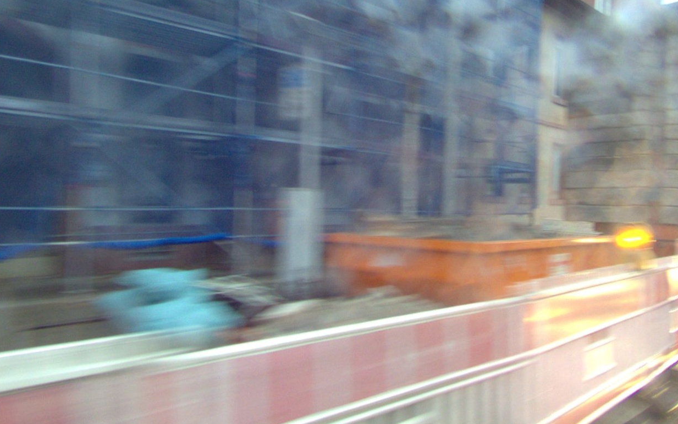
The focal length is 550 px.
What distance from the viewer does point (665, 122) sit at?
1067cm

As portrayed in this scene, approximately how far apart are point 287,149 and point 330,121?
146cm

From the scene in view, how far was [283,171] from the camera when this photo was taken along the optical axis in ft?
30.3

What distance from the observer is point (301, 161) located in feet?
38.5

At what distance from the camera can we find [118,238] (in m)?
7.31

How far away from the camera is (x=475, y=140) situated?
53.5ft

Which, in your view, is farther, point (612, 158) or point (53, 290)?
point (612, 158)

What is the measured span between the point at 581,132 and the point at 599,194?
4.15 ft

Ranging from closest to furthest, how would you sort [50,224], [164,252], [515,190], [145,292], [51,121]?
[145,292] → [51,121] → [50,224] → [164,252] → [515,190]

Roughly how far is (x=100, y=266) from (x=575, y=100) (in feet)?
31.8

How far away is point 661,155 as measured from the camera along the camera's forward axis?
10708mm

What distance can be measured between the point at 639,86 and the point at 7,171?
11136mm

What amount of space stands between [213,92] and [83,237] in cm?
350

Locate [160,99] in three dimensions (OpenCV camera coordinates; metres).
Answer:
(-2.57, -1.55, 7.67)

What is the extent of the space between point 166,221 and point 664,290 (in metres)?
7.53

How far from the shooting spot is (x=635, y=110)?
1069 cm

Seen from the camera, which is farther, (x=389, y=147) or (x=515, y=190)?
(x=515, y=190)

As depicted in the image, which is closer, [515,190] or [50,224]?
[50,224]

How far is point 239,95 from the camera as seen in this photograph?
8.63 metres

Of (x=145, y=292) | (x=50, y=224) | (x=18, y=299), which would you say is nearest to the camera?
(x=145, y=292)

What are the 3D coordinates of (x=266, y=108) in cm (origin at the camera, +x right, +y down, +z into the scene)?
(-137, -187, 1012)

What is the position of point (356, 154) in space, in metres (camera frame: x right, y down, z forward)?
(0.37, -1.25, 12.45)

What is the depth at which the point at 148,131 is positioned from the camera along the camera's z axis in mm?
8279
